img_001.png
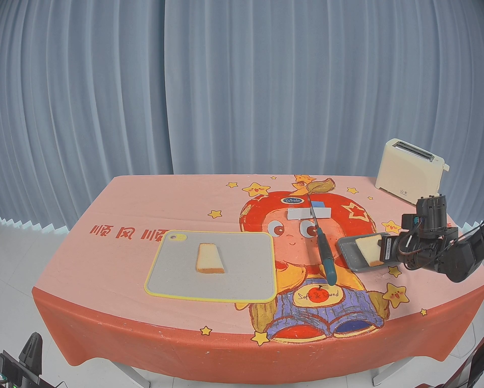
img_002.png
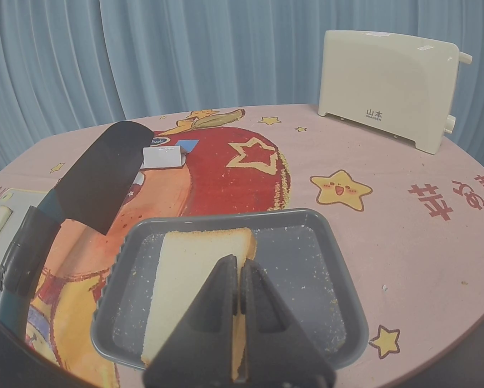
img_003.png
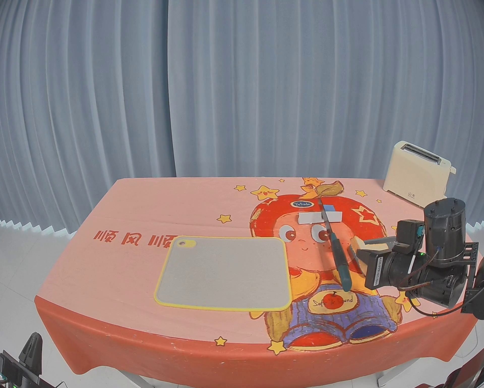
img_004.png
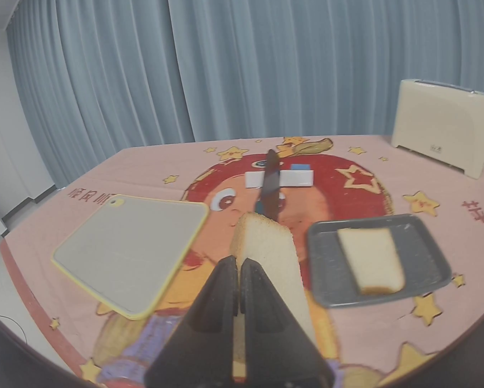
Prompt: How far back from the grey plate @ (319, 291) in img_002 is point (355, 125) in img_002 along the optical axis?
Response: 176 mm

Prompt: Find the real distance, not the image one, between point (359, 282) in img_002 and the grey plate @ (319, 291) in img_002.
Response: 30 mm

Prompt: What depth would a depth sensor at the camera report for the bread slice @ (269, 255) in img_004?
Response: 103 mm

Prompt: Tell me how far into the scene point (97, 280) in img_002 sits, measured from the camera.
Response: 121 mm

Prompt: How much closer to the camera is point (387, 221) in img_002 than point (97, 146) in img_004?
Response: 1324 mm

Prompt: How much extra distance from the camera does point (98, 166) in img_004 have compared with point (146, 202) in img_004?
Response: 236 mm

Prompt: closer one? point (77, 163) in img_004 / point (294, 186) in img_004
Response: point (294, 186) in img_004

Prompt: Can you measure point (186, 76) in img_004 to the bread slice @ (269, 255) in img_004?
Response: 1075 mm

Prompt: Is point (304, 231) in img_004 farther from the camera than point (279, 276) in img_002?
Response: yep

